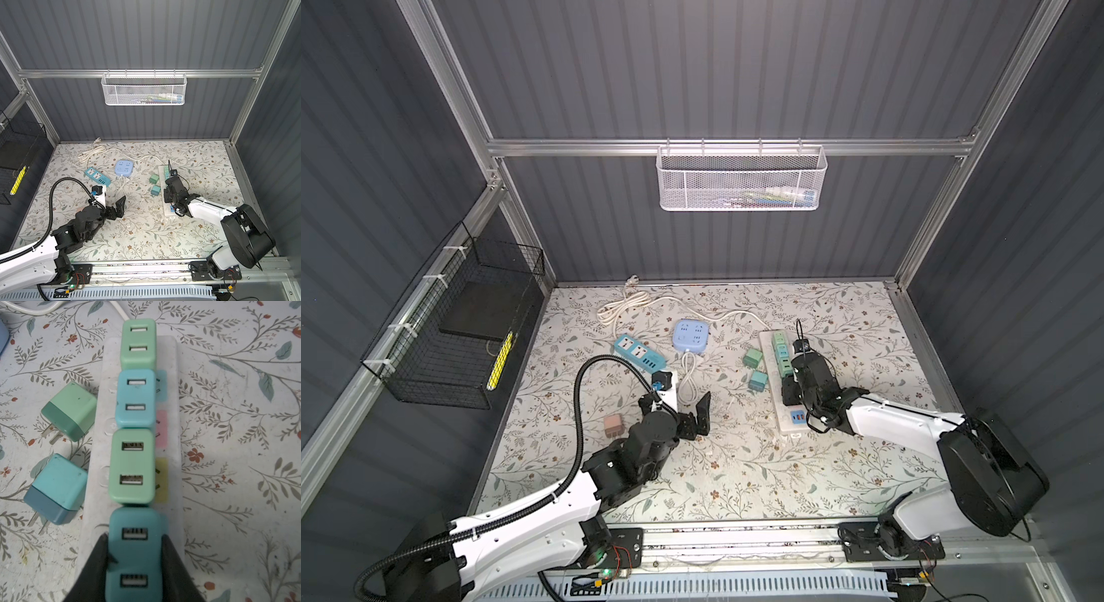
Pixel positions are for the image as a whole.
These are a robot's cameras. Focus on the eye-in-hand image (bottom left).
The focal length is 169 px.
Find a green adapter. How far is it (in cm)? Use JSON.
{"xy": [70, 412], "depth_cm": 16.3}
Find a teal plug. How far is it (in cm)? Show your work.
Location: (135, 562)
Edges: (108, 553), (161, 556)
Size in pixels = sqrt((161 - 108)**2 + (556 - 553)**2) = 53 px
Real size ~ 2.5 cm
Depth = focal length * real size / size in pixels = 169 * 2.5 / 53 = 8.0 cm
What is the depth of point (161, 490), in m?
0.13
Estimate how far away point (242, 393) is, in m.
0.19
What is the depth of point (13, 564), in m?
0.15
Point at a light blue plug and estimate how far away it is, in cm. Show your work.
Location: (135, 398)
Edges: (135, 427), (138, 369)
Size in pixels = sqrt((138 - 135)**2 + (427 - 369)**2) = 58 px
Real size ~ 3.9 cm
Depth = focal length * real size / size in pixels = 169 * 3.9 / 58 = 11.4 cm
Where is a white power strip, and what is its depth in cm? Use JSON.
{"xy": [97, 446], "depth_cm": 14.8}
